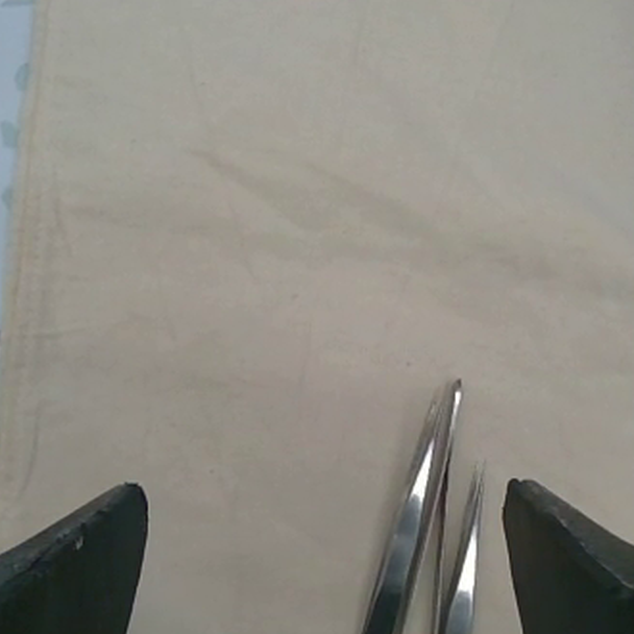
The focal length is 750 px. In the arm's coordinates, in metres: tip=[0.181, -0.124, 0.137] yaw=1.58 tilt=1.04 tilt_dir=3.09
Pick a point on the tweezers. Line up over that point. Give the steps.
Tweezers: pixel (425, 485)
Where the gripper would land: (308, 510)
Offset right in the image ≈ 0.041 m
Offset up in the image ≈ 0.010 m
Image right, in the arm's axes = (cos(yaw), sin(yaw)) = (cos(1.58), sin(1.58)) = (-0.009, 1.000)
Image up, in the arm's axes = (-sin(yaw), cos(yaw)) = (-1.000, -0.009)
Move = offset right · image right + offset up · image up = 0.041 · (-0.009, 1.000) + 0.010 · (-1.000, -0.009) = (-0.010, 0.041) m
New position = tip + move = (0.181, -0.124) + (-0.010, 0.041) = (0.171, -0.083) m
Distance to move = √((-0.010)² + 0.041²) = 0.042 m
Already lined up (within 0.02 m)? 0.042 ≥ 0.02, so no
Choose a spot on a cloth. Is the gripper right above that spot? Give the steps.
Cloth: pixel (600, 168)
Where the gripper would land: (308, 510)
Offset right in the image ≈ 0.116 m
Offset up in the image ≈ 0.137 m
Image right, in the arm's axes = (cos(yaw), sin(yaw)) = (cos(1.58), sin(1.58)) = (-0.009, 1.000)
Image up, in the arm's axes = (-sin(yaw), cos(yaw)) = (-1.000, -0.009)
Move = offset right · image right + offset up · image up = 0.116 · (-0.009, 1.000) + 0.137 · (-1.000, -0.009) = (-0.138, 0.115) m
New position = tip + move = (0.181, -0.124) + (-0.138, 0.115) = (0.043, -0.009) m
Distance to move = √((-0.138)² + 0.115²) = 0.180 m
Lined up (within 0.02 m)? 0.180 ≥ 0.02, so no
